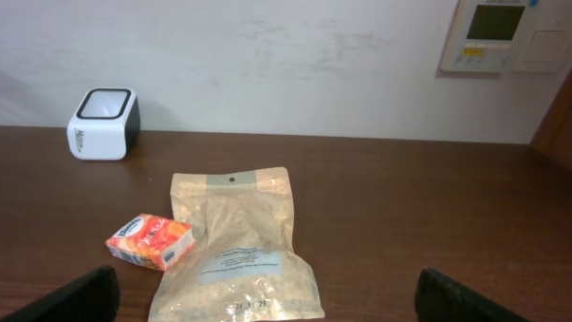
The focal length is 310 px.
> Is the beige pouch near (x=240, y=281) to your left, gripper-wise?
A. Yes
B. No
A
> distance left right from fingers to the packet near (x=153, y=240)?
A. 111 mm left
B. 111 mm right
A
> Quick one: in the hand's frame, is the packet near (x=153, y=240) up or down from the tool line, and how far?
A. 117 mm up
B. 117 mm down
B
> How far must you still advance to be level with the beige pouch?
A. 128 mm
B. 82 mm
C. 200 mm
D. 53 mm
A
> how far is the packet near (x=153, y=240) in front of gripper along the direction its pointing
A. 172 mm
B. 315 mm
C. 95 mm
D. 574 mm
A
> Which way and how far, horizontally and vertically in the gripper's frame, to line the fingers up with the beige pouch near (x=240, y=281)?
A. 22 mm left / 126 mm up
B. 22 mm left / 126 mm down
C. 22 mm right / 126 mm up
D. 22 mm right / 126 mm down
B
